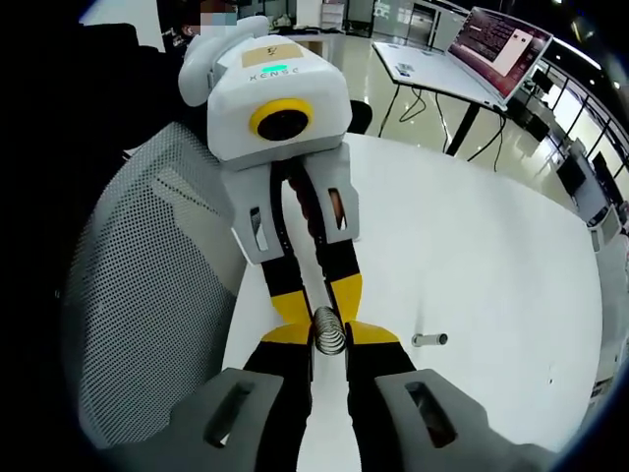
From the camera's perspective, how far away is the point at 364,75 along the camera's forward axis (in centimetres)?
197.7

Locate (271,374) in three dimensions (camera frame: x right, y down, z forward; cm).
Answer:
(-1.8, 5.0, 6.0)

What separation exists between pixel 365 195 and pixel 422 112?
1948 millimetres

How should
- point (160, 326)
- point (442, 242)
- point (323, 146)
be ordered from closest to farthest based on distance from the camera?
point (323, 146)
point (160, 326)
point (442, 242)

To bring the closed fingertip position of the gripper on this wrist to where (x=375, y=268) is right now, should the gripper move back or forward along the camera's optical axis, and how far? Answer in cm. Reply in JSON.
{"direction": "forward", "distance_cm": 12.5}

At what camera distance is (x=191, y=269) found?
0.657 ft

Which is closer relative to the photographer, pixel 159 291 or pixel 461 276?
pixel 159 291

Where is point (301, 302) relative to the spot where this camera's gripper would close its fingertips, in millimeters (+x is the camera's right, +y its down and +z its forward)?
(-18, -16, 7)

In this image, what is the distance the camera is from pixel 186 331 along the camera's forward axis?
182 millimetres

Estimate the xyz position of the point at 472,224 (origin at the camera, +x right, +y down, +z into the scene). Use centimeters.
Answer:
(25.2, -1.5, 28.5)

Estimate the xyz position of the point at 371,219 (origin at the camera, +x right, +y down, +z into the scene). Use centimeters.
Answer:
(6.9, -1.9, 28.5)

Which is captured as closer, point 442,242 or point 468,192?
point 442,242

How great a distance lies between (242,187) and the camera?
120 mm

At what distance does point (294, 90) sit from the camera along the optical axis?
65 mm

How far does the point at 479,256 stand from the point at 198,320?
0.402 meters

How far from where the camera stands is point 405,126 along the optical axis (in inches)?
58.43

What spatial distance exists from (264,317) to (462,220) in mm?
327

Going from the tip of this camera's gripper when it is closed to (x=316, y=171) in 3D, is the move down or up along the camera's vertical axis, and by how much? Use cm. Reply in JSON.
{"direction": "up", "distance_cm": 10.0}

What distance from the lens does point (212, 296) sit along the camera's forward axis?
22.7 centimetres

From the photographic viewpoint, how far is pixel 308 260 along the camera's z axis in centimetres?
25.7

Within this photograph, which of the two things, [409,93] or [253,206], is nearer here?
[253,206]

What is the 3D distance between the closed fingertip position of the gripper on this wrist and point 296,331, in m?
0.037

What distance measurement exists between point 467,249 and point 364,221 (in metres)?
0.171

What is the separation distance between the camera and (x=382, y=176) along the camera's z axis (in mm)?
326

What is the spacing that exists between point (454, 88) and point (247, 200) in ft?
1.328

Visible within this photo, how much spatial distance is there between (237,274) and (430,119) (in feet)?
6.822

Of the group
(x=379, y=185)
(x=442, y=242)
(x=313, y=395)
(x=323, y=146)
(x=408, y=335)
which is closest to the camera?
(x=323, y=146)
